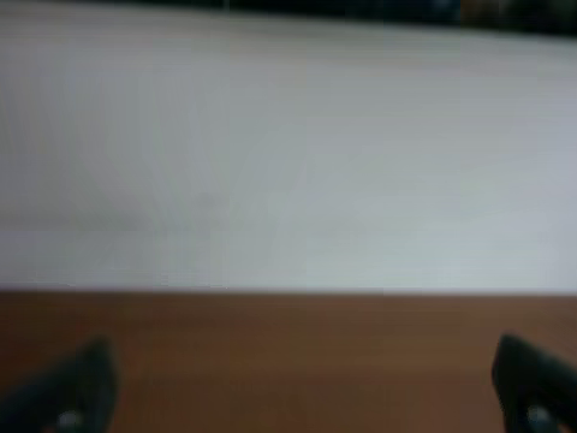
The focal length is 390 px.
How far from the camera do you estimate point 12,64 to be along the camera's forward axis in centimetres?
42.8

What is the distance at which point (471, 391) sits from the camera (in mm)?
484

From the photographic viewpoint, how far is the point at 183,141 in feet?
1.579

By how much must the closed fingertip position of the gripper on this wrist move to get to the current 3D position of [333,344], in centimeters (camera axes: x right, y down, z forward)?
(5.9, 14.3, 44.3)

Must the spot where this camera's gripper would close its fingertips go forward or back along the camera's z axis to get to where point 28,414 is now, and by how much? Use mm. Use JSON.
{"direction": "back", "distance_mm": 27}

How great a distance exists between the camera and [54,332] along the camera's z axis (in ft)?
1.764

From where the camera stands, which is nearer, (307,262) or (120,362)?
(120,362)

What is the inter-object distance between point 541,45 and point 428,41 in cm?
13.7

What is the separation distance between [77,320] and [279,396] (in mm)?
305

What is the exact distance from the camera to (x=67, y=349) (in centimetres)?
51.6

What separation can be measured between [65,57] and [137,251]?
26.6cm

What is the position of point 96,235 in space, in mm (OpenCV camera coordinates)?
(-265, 26, 554)

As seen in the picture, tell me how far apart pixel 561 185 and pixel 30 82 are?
0.683 meters

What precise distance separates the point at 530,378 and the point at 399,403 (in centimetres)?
44.5

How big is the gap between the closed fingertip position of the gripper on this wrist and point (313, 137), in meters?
0.409

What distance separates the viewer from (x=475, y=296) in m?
0.629

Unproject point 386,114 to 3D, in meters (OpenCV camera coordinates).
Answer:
(0.119, -0.123, 0.468)

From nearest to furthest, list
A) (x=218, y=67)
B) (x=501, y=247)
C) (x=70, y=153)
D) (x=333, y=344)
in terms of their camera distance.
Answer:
1. (x=218, y=67)
2. (x=70, y=153)
3. (x=333, y=344)
4. (x=501, y=247)

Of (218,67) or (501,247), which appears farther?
(501,247)

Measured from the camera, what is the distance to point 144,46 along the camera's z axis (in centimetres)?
42.2

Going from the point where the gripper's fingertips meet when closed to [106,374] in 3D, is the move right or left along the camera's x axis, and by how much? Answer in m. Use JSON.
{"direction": "left", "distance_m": 0.047}

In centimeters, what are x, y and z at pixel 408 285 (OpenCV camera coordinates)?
(19.5, 11.2, 62.5)

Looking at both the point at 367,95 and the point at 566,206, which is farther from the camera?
the point at 566,206

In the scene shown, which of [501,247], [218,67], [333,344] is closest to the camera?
[218,67]

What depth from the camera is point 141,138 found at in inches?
18.83

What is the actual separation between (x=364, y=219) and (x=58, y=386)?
50.1 centimetres

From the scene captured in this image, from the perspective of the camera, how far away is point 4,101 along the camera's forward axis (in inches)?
17.71
